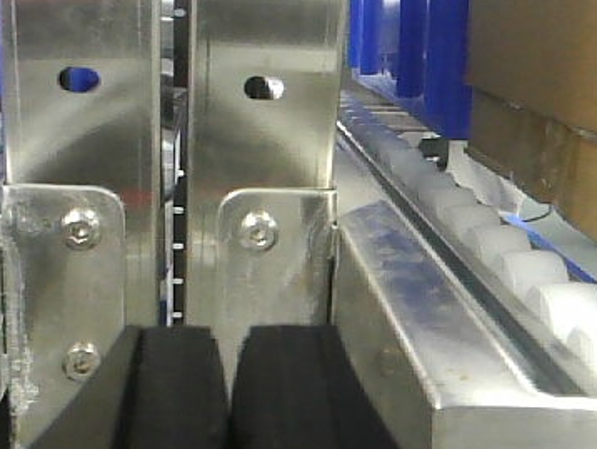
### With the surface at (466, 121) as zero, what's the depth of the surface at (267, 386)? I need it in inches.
-20.2

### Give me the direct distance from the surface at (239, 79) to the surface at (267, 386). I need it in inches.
6.7

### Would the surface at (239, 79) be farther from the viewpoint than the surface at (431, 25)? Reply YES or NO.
NO.

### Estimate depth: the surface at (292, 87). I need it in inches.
9.9

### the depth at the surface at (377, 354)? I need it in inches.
6.9

